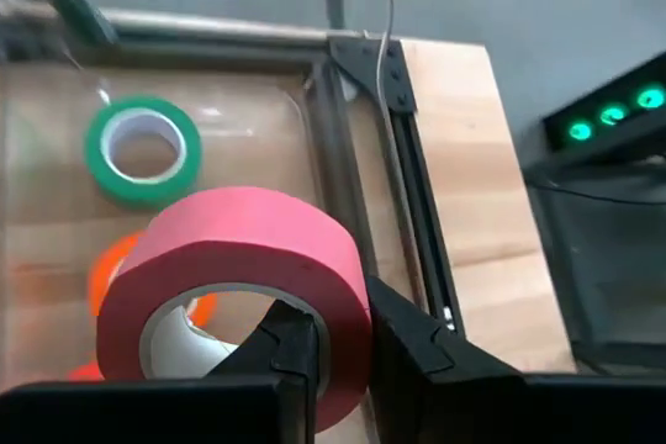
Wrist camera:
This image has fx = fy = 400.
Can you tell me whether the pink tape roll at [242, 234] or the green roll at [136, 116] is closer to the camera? pink tape roll
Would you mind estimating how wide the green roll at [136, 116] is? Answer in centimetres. 6.0
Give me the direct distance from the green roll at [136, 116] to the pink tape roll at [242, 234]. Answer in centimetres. 17.5
